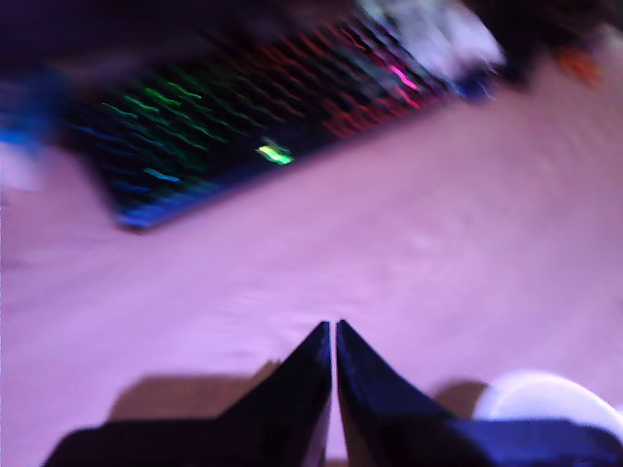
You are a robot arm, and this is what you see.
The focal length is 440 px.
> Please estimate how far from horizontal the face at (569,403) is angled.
72°
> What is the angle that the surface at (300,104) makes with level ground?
8°
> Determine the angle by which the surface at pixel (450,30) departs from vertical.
81°
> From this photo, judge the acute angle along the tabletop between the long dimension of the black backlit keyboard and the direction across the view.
36°
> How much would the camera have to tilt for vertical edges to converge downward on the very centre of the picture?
38°
